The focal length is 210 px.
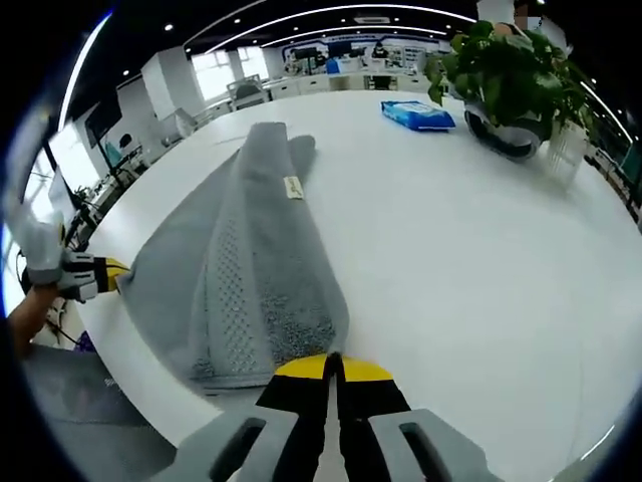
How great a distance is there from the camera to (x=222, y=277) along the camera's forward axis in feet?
0.50

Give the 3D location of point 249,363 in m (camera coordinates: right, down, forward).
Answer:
(-0.052, 0.067, 0.117)

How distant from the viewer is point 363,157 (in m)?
0.28

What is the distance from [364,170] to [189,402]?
312 millimetres

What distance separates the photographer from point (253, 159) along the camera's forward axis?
220mm

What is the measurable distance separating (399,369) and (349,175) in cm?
22.3

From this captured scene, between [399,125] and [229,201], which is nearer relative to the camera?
[229,201]

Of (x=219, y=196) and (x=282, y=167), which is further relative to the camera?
(x=219, y=196)

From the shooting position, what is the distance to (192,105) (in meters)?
2.66

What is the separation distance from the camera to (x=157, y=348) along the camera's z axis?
13.0 cm

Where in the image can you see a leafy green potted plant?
(512, 85)

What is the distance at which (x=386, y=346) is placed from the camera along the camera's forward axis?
125 mm

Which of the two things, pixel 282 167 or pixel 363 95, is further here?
pixel 363 95

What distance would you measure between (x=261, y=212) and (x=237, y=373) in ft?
0.44

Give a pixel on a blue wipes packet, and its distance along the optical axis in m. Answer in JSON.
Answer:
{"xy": [415, 115], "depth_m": 0.325}

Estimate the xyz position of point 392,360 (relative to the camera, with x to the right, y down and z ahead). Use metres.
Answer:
(0.039, 0.064, 0.119)

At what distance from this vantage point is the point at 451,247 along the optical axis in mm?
164

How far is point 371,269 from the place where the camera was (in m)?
0.16

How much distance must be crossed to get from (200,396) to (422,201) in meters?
0.27
